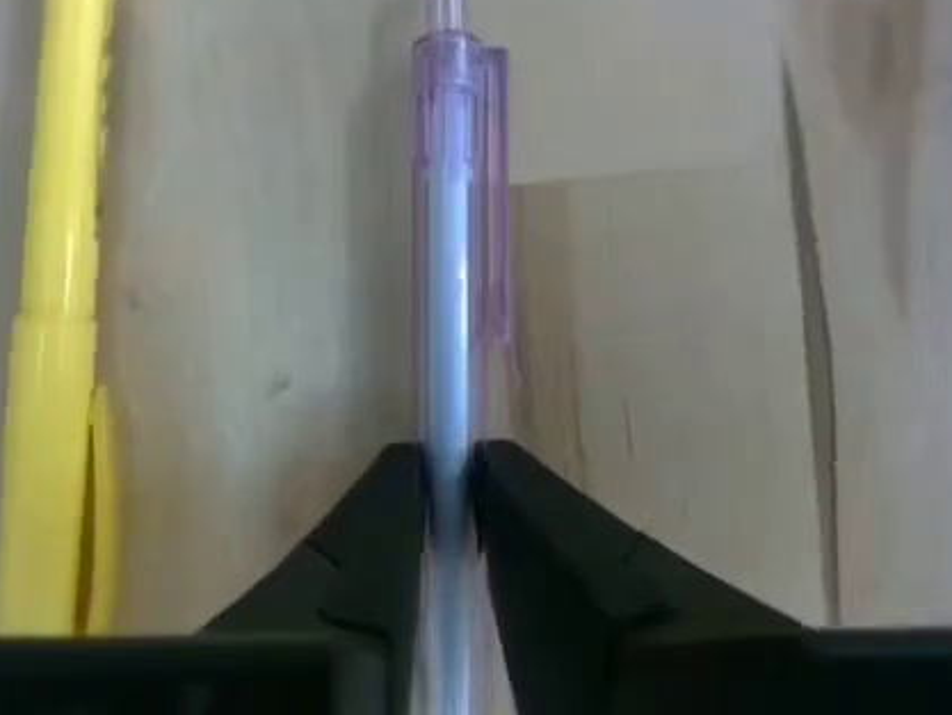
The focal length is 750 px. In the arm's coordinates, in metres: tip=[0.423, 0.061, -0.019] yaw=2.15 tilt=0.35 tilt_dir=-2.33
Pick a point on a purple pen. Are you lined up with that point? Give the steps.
Purple pen: at (450, 247)
Where the gripper would land: (470, 489)
Error right in the image ≈ -0.002 m
Error up in the image ≈ 0.034 m
Image right, in the arm's axes = (cos(yaw), sin(yaw)) = (cos(2.15), sin(2.15)) = (-0.547, 0.837)
Image up, in the arm's axes = (-sin(yaw), cos(yaw)) = (-0.837, -0.547)
Move = error right × image right + error up × image up = -0.002 × (-0.547, 0.837) + 0.034 × (-0.837, -0.547) = (-0.027, -0.020) m
New position = tip + move = (0.423, 0.061) + (-0.027, -0.020) = (0.396, 0.041) m
Length of the move = √((-0.027)² + (-0.020)²) = 0.034 m
Lined up (within 0.02 m)? 0.034 ≥ 0.02, so no
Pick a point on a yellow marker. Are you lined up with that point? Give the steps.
Yellow marker: at (58, 364)
Where the gripper would land: (470, 489)
Error right in the image ≈ -0.053 m
Error up in the image ≈ 0.018 m
Image right, in the arm's axes = (cos(yaw), sin(yaw)) = (cos(2.15), sin(2.15)) = (-0.547, 0.837)
Image up, in the arm's axes = (-sin(yaw), cos(yaw)) = (-0.837, -0.547)
Move = error right × image right + error up × image up = -0.053 × (-0.547, 0.837) + 0.018 × (-0.837, -0.547) = (0.014, -0.054) m
New position = tip + move = (0.423, 0.061) + (0.014, -0.054) = (0.437, 0.007) m
Length of the move = √(0.014² + (-0.054)²) = 0.056 m
Lined up (within 0.02 m)? 0.056 ≥ 0.02, so no
